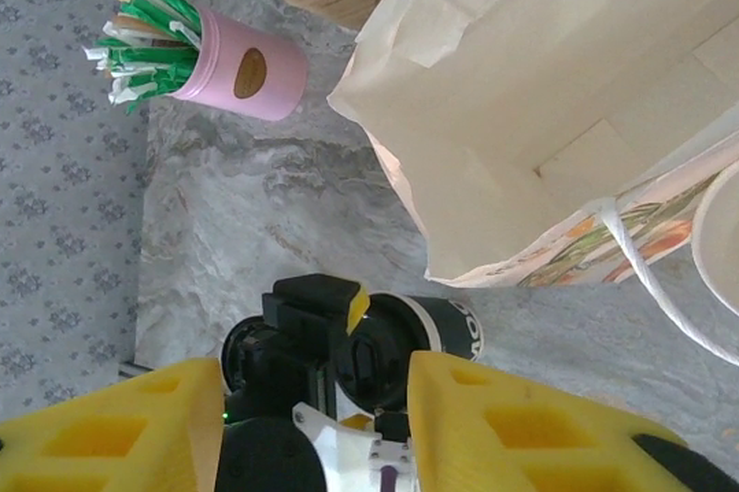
Tell me how much farther the gripper must advance to line up with the paper bag located at [555, 54]. I need it in cm. Use a full sentence. Answer: Along where the gripper points, the separation between its tips and the paper bag located at [555, 54] is 25.9 cm.
Sideways distance, fingertips to the paper bag located at [555, 54] (cm)? Use a full sentence. Answer: The lateral offset of the paper bag located at [555, 54] from the gripper fingertips is 15.1 cm to the right.
How much further along its pointing direction must the tool tip go to reach the level of the coffee located at [446, 328] (cm)? Use a full sentence. Answer: In the gripper's forward direction, the gap from the tips to the coffee located at [446, 328] measures 25.8 cm.
wrist cam: the paper bag located at [555, 54] above or below the jaws' center line, how far
I need it in cm. Use a full sentence. Answer: Aligning the fingers with the paper bag located at [555, 54], as seen in the wrist camera, takes a vertical move of 0.1 cm up.
State the lateral offset of the coffee located at [446, 328] with respect to the gripper tips. I need it in cm. Use a full sentence. Answer: The left/right displacement of the coffee located at [446, 328] relative to the tool tip is 10.6 cm to the right.
